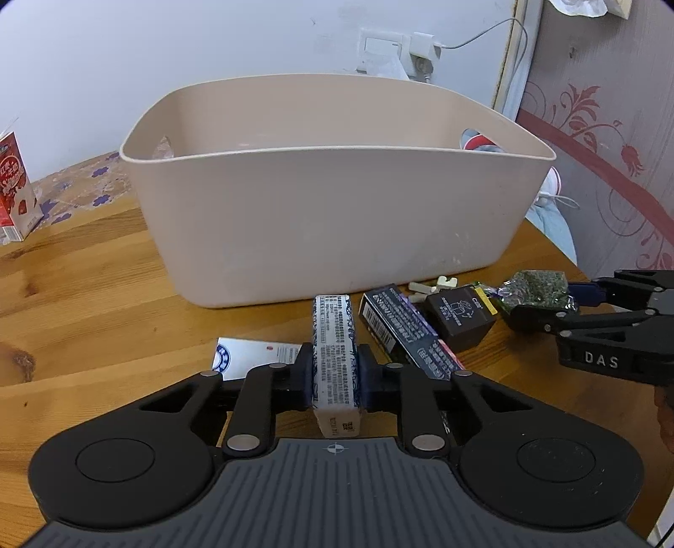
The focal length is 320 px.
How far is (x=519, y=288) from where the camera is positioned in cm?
21.6

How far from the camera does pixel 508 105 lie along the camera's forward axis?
0.613m

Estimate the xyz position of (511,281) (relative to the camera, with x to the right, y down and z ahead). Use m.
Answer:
(0.141, 0.005, 0.225)

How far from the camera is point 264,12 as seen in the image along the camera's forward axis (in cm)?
36.1

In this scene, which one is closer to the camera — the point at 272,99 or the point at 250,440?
the point at 250,440

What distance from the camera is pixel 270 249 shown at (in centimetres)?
16.8

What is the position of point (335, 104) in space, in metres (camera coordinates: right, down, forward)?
(0.000, -0.181, 0.298)

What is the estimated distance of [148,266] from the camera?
232mm

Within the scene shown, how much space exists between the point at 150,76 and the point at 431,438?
0.568 m

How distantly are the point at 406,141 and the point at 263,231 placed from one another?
0.861 feet

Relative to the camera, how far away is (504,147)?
24.1 centimetres

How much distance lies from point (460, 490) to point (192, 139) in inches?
12.94

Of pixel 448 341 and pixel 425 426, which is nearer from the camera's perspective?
pixel 425 426

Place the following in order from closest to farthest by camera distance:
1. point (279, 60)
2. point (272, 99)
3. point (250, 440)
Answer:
point (250, 440), point (272, 99), point (279, 60)

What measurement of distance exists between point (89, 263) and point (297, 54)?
0.453m

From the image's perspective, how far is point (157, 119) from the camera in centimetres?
19.1

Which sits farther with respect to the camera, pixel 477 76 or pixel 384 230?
pixel 477 76

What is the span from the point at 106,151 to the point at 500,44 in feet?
2.859

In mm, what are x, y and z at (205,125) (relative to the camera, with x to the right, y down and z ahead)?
(-131, -150, 270)

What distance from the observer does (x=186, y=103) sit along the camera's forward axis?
23.9 centimetres

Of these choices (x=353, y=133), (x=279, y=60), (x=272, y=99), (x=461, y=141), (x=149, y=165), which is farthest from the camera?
(x=279, y=60)

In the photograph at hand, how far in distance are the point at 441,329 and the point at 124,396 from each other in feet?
0.666

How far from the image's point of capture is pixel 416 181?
151mm
